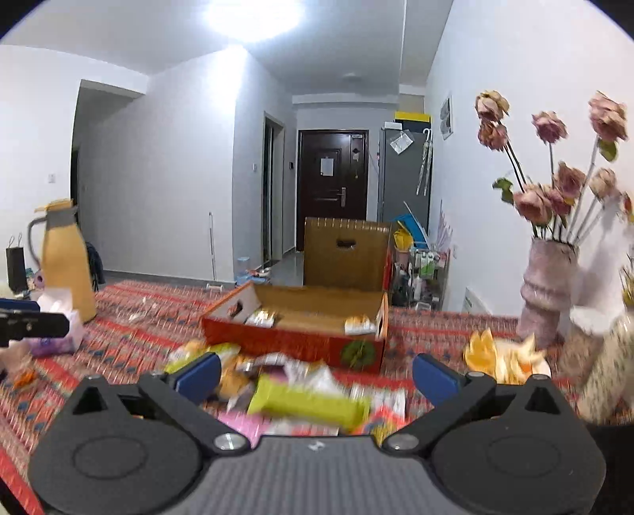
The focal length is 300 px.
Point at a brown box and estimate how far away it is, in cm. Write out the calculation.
Pixel: (346, 254)
Edges: (304, 252), (390, 257)
Size in the image = sqrt((390 - 304)**2 + (257 - 252)**2) = 86 px
Actual size ~ 38.5 cm
Depth = focal length * actual size / size in the image = 300 * 38.5 / 86 = 134.3 cm
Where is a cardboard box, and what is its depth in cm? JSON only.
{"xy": [307, 331], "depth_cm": 46.1}
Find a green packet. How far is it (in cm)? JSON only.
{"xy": [278, 399], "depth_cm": 33.5}
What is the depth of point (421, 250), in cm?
200.4
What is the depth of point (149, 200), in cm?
296.1
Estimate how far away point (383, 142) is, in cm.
275.4
